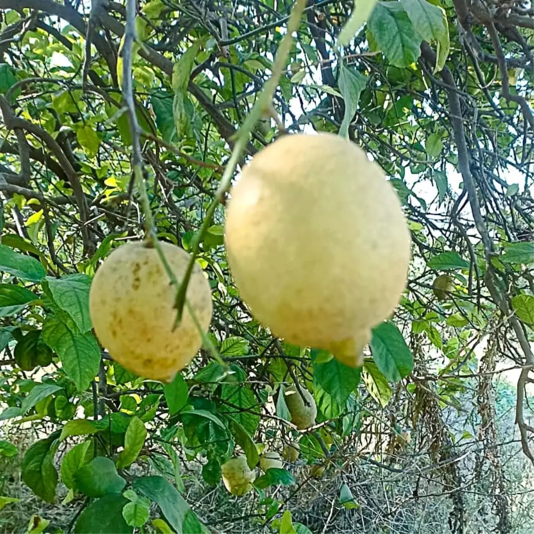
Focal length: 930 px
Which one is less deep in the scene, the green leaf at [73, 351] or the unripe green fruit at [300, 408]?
Closer: the green leaf
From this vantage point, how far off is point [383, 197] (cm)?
58.0 centimeters, roughly.
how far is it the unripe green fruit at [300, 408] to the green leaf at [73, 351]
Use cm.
The distance is about 54.3 centimeters.
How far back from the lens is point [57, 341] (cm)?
It's about 95.2 centimeters away.
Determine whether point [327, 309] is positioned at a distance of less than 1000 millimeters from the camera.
yes
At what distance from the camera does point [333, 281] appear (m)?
Roughly 0.563 meters from the viewpoint.
